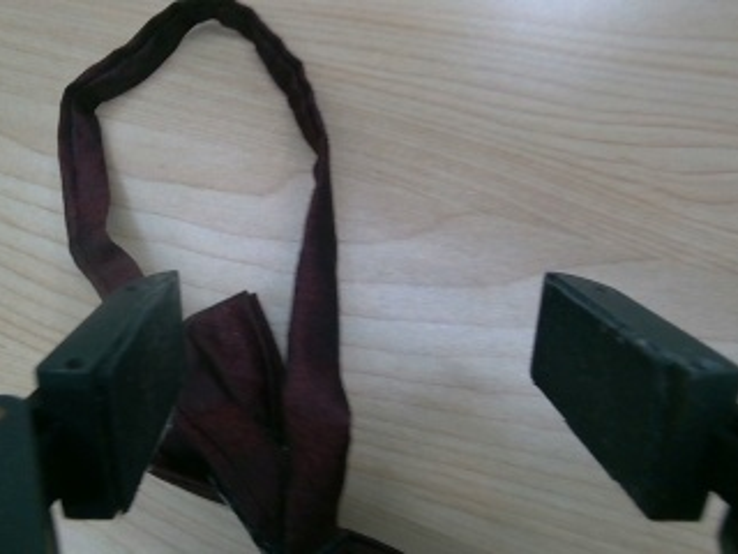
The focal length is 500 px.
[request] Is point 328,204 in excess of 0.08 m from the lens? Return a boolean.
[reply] True
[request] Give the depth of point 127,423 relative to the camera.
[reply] 6.9 cm
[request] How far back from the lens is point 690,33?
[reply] 17.6 cm
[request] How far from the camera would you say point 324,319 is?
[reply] 14.6 cm
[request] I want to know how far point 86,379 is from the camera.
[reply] 6.2 cm
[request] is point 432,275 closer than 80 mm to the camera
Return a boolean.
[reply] False
